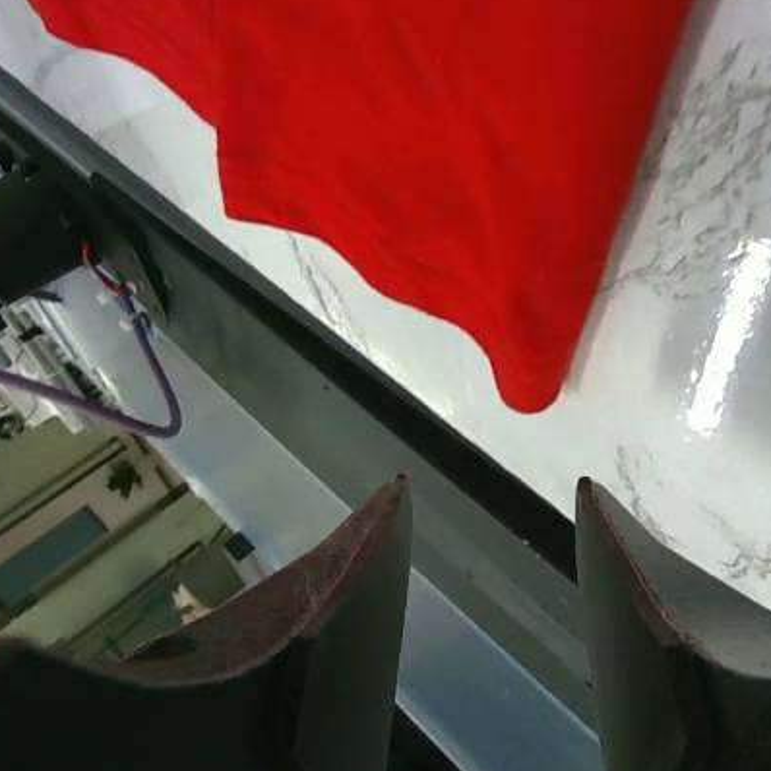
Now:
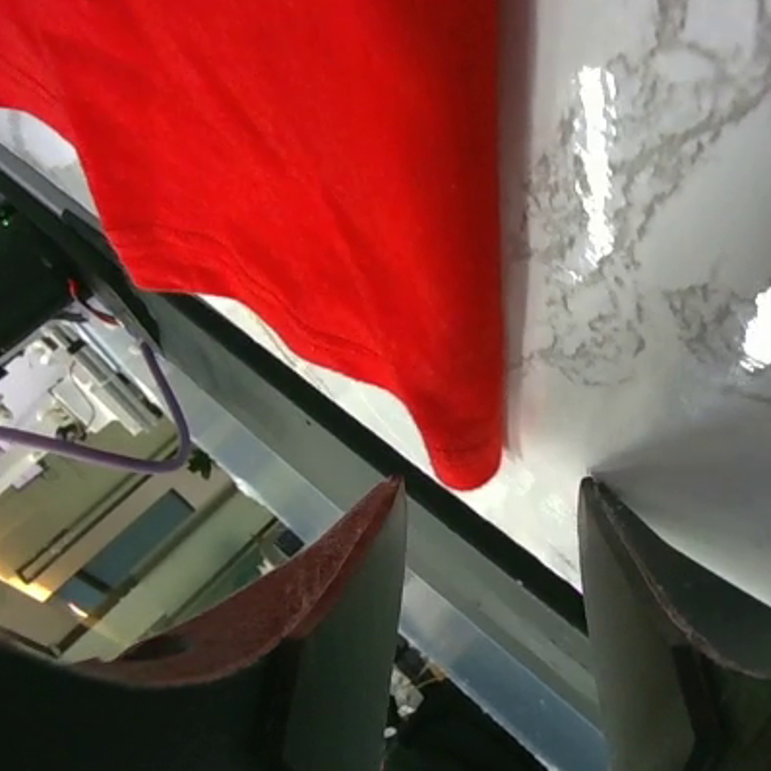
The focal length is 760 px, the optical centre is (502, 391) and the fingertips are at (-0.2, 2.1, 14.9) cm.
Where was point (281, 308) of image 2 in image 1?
[375, 242]
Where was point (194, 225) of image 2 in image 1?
[303, 162]
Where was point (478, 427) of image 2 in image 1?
[560, 345]
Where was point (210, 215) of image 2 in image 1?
[323, 154]
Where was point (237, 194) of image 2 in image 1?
[361, 132]
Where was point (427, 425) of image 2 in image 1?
[513, 342]
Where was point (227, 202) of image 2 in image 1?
[347, 140]
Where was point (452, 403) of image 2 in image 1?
[548, 317]
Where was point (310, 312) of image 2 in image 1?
[409, 243]
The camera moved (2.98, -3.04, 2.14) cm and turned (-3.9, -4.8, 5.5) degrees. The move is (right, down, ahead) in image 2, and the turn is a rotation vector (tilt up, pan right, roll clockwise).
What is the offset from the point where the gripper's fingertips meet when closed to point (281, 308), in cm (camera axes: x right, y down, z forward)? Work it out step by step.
Match in image 1: (375, 242)
Lens distortion: small
Without the rotation = (375, 242) rotated by (3.9, 4.8, -5.5) degrees = (422, 199)
Disparity in x = 422 − 281 = 141 px
Pixels from centre = 422 − 502 = -80 px
Depth = (focal length × move right − pixels from centre × move ahead) ÷ disparity = (760 × 2.98 − (-80) × 2.14) ÷ 141 = (2264.8 − (-171.2)) ÷ 141 = 2436 ÷ 141 = 17.3 cm
Right of the camera = (x − centre x) × depth ÷ focal length = (281 − 502) × 17.3 ÷ 760 = -5.0 cm
Down from the camera = (y − centre y) × depth ÷ focal length = (308 − 391) × 17.3 ÷ 760 = -1.9 cm
Offset = (right, down, depth) − fingertips = (-5.0, -1.9, 17.3) − (-0.2, 2.1, 14.9) = (-4.8, -4.0, 2.4) cm
Would closing now pinch that exact spot? no
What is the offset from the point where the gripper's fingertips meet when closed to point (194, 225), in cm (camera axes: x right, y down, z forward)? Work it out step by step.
Match in image 1: (303, 162)
Lens distortion: small
Without the rotation = (303, 162) rotated by (3.9, 4.8, -5.5) degrees = (343, 127)
Disparity in x = 343 − 194 = 149 px
Pixels from centre = 343 − 502 = -159 px
Depth = (focal length × move right − pixels from centre × move ahead) ÷ disparity = (760 × 2.98 − (-159) × 2.14) ÷ 149 = (2264.8 − (-340.26)) ÷ 149 = 2605.06 ÷ 149 = 17.5 cm
Right of the camera = (x − centre x) × depth ÷ focal length = (194 − 502) × 17.5 ÷ 760 = -7.1 cm
Down from the camera = (y − centre y) × depth ÷ focal length = (225 − 391) × 17.5 ÷ 760 = -3.8 cm
Offset = (right, down, depth) − fingertips = (-7.1, -3.8, 17.5) − (-0.2, 2.1, 14.9) = (-6.9, -5.9, 2.6) cm
Would closing now pinch that exact spot? no
